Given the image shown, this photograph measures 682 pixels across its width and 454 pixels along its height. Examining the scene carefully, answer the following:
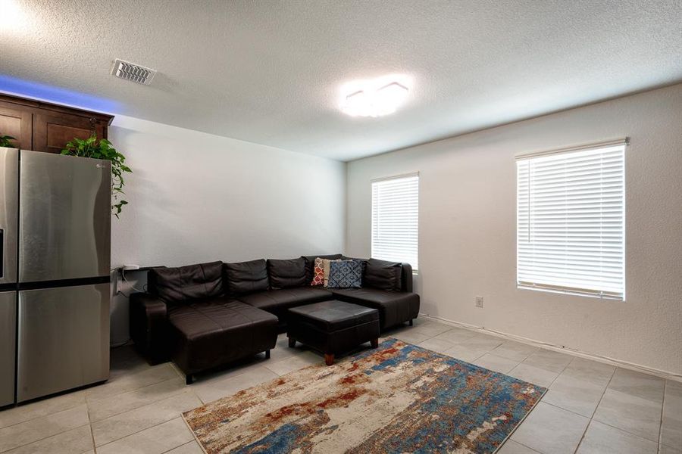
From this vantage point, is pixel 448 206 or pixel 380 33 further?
pixel 448 206

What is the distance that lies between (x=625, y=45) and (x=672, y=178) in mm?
1404

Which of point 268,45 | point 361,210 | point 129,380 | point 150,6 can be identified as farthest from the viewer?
point 361,210

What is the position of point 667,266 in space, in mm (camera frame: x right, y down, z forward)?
(2896, 352, 2752)

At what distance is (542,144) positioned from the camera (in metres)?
3.46

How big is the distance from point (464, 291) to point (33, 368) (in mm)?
4321

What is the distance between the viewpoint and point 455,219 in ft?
13.9

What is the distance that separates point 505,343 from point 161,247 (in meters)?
4.17

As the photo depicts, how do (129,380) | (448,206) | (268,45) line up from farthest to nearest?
(448,206), (129,380), (268,45)

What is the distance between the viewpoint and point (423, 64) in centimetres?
241

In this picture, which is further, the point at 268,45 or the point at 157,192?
the point at 157,192

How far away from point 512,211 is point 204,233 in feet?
12.8

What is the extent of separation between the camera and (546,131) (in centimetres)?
344

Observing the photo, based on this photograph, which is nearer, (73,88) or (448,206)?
(73,88)

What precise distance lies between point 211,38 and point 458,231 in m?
3.49

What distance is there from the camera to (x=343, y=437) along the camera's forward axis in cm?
193

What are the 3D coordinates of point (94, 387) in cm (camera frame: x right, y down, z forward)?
(-202, 131, 255)

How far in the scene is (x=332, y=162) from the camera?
18.6 feet

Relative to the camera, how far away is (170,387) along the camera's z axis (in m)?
2.55

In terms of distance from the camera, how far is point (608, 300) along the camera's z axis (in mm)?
3039

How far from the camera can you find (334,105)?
3.21 metres

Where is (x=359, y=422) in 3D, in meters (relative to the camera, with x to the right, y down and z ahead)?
(0.12, 1.31, 2.08)

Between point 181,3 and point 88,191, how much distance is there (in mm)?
1702
